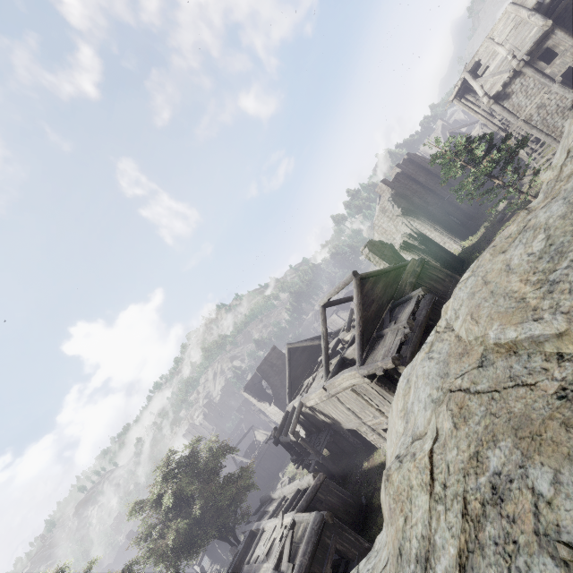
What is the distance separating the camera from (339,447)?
22.8 meters

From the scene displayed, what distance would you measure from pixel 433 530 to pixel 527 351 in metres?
1.67

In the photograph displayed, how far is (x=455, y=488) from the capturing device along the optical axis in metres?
2.17

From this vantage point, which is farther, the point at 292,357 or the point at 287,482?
the point at 287,482

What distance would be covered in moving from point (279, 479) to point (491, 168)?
38714mm

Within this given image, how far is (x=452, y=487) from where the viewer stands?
2199mm

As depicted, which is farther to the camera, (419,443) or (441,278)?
(441,278)

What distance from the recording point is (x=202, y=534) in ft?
71.6

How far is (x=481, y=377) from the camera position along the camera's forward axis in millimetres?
2758

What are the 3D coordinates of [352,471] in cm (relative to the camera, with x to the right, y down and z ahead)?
(451, 1267, 1964)

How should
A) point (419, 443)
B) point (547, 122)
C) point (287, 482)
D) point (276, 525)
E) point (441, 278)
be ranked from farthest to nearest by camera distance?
point (287, 482)
point (547, 122)
point (441, 278)
point (276, 525)
point (419, 443)

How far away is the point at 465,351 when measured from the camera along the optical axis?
3322mm

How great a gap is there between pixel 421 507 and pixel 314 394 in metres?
17.6

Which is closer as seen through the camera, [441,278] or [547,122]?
[441,278]

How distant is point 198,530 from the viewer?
20.5m

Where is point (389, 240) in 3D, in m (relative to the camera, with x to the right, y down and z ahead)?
(13.28, -5.97, 37.12)

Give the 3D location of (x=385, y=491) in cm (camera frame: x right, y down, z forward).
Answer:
(100, 208, 291)

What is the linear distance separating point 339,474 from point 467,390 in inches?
818

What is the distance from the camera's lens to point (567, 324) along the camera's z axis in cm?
225

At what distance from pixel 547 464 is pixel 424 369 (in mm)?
2137

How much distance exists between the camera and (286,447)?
25.8m

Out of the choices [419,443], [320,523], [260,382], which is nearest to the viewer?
[419,443]

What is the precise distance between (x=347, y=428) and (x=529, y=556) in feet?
64.5
